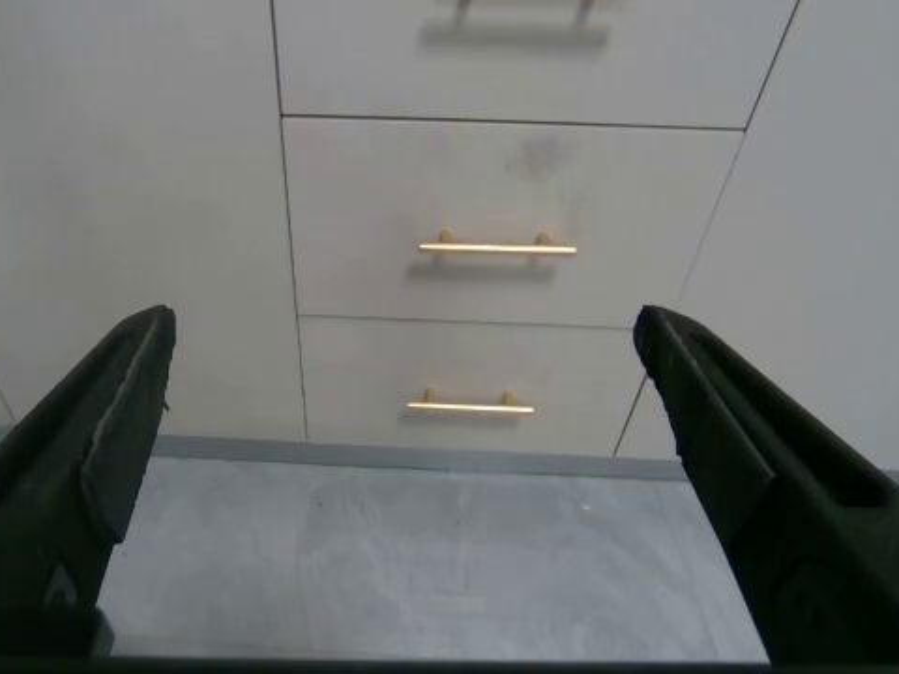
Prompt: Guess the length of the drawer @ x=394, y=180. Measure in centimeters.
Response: 39.1 centimeters

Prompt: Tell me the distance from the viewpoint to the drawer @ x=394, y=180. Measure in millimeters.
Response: 564 millimeters

